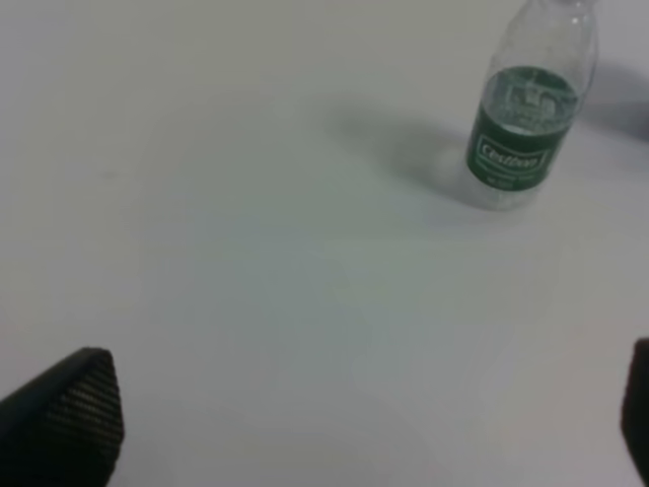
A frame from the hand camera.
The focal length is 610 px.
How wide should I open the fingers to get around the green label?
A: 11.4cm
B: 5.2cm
B: 5.2cm
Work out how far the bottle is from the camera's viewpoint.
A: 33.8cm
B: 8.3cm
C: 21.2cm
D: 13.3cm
A: 33.8cm
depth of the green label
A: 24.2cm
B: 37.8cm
B: 37.8cm
